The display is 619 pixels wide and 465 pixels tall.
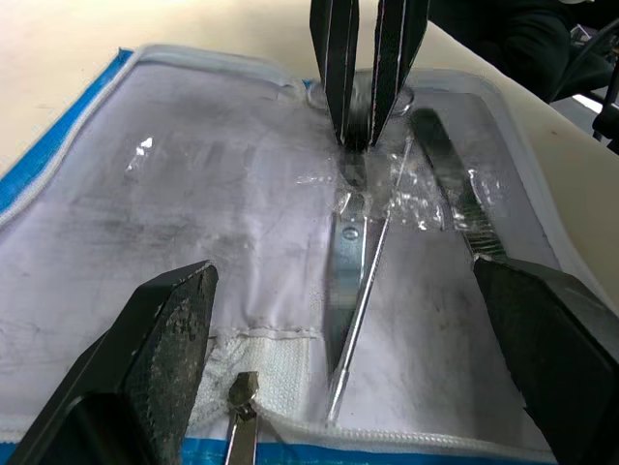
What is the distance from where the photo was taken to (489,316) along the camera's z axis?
0.095m

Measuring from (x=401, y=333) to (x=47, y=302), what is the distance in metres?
0.086

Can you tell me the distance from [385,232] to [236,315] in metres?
0.050

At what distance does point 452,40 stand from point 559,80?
2.556ft

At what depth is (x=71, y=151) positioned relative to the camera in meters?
0.131

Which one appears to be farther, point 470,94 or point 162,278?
point 470,94

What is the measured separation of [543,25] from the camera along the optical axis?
2.617 ft

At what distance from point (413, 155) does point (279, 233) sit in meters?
0.062

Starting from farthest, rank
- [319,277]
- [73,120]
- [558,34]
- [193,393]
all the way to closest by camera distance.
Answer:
[558,34] → [73,120] → [319,277] → [193,393]

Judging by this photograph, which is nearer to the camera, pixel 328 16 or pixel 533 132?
pixel 328 16

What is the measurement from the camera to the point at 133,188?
0.119 meters

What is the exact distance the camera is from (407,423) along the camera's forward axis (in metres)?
0.078

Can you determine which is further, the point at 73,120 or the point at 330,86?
the point at 73,120

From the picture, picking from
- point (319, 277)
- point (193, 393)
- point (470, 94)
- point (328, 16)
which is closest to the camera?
point (193, 393)

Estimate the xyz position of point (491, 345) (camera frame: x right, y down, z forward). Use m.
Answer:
(0.044, 0.027, 0.091)

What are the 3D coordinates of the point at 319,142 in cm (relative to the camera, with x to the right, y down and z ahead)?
(0.3, -3.3, 14.3)

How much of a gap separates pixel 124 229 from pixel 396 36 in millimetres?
103

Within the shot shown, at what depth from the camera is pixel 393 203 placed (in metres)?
0.122

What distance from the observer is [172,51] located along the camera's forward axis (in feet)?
0.611

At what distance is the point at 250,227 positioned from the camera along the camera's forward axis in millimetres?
112

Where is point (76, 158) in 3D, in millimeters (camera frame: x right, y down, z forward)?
(-80, -25, 129)

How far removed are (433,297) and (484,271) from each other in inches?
0.57

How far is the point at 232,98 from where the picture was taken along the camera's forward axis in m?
0.158
